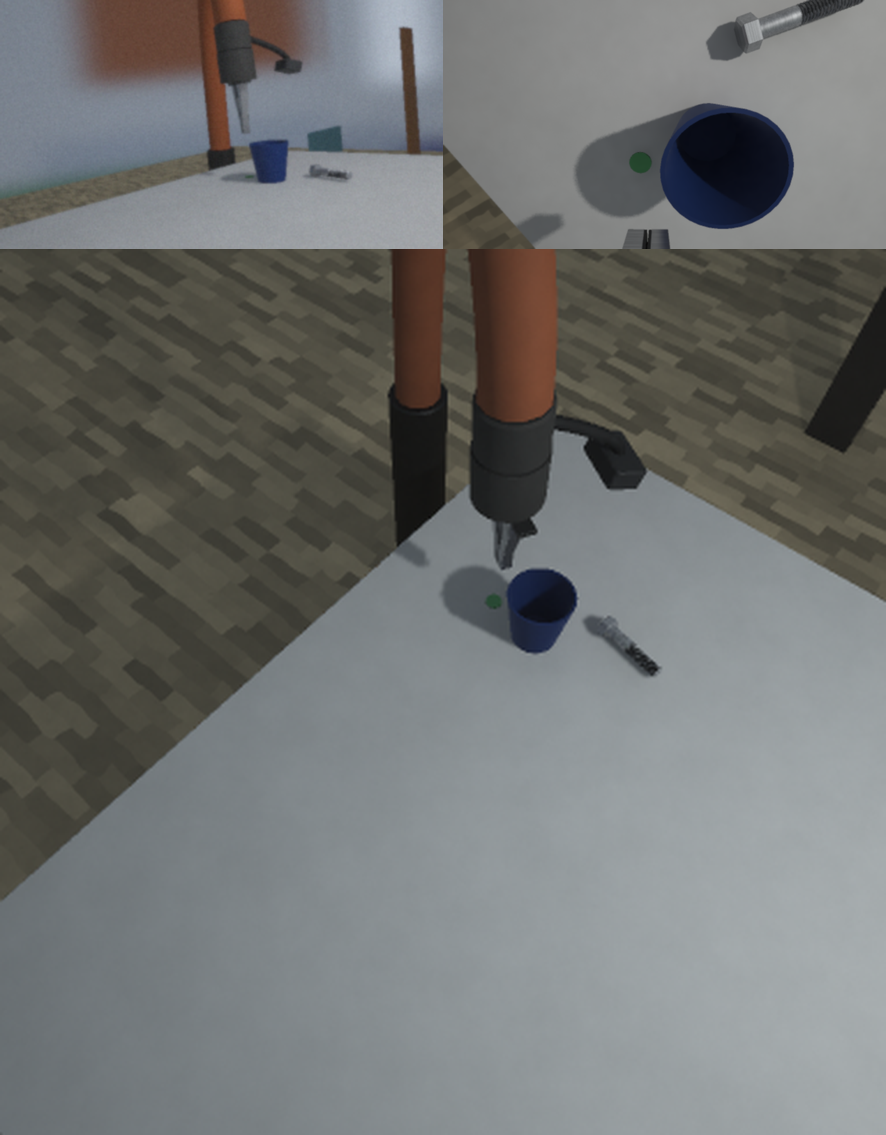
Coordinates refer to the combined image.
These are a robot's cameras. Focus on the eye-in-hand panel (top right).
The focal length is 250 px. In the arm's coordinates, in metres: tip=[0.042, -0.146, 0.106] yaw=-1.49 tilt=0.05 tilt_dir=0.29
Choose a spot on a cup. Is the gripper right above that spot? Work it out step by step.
Cup: pixel (725, 166)
Spot straight below the gripper: (656, 165)
Gap right in the image: about 0.062 m
Gap up in the image: about 0.009 m
Image right, in the arm's axes = (cos(yaw), sin(yaw)) = (cos(-1.49), sin(-1.49)) = (0.081, -0.997)
Image up, in the arm's axes = (-sin(yaw), cos(yaw)) = (0.997, 0.081)
Move = gap right * image right + gap up * image up = 0.062 * (0.081, -0.997) + 0.009 * (0.997, 0.081) = (0.014, -0.061) m
New position = tip + move = (0.042, -0.146) + (0.014, -0.061) = (0.056, -0.207) m
Length of the move = sqrt(0.014^2 + (-0.061)^2) = 0.063 m
Lined up (within 0.02 m)? 0.063 >= 0.02, so no
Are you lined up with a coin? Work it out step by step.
Coin: pixel (640, 162)
Spot straight below the gripper: (656, 165)
Gap right in the image: about -0.015 m
Gap up in the image: about 0.004 m
Image right, in the arm's axes = (cos(yaw), sin(yaw)) = (cos(-1.49), sin(-1.49)) = (0.081, -0.997)
Image up, in the arm's axes = (-sin(yaw), cos(yaw)) = (0.997, 0.081)
Move = gap right * image right + gap up * image up = -0.015 * (0.081, -0.997) + 0.004 * (0.997, 0.081) = (0.003, 0.015) m
New position = tip + move = (0.042, -0.146) + (0.003, 0.015) = (0.045, -0.131) m
Length of the move = sqrt(0.003^2 + 0.015^2) = 0.015 m
Lined up (within 0.02 m)? 0.015 < 0.02, so yes
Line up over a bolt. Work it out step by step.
Bolt: pixel (783, 21)
Spot straight below the gripper: (656, 165)
Gap right in the image: about 0.097 m
Gap up in the image: about 0.127 m
Image right, in the arm's axes = (cos(yaw), sin(yaw)) = (cos(-1.49), sin(-1.49)) = (0.081, -0.997)
Image up, in the arm's axes = (-sin(yaw), cos(yaw)) = (0.997, 0.081)
Move = gap right * image right + gap up * image up = 0.097 * (0.081, -0.997) + 0.127 * (0.997, 0.081) = (0.134, -0.086) m
New position = tip + move = (0.042, -0.146) + (0.134, -0.086) = (0.176, -0.232) m
Length of the move = sqrt(0.134^2 + (-0.086)^2) = 0.159 m
Already lined up (within 0.02 m)? 0.159 >= 0.02, so no
